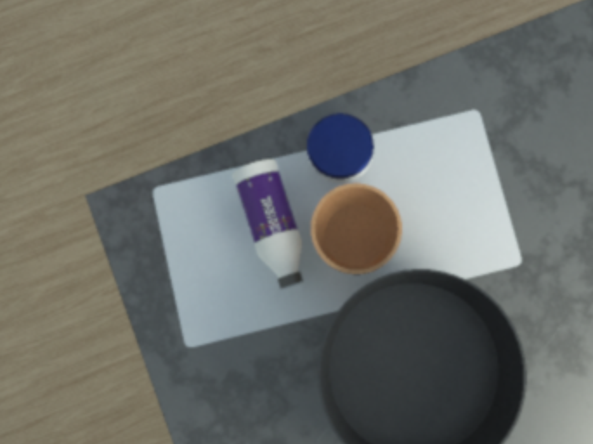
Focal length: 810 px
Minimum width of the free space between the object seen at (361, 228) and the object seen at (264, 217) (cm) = 1.7 centimeters
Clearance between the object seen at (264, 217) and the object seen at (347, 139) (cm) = 4.0 centimeters
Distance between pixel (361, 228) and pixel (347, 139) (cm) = 11.3 centimeters
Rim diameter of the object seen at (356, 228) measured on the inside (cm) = 9.8 centimeters
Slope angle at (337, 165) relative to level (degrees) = 2°
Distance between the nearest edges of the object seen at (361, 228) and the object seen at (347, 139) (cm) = 1.9 centimeters
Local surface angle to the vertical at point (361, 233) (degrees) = 90°
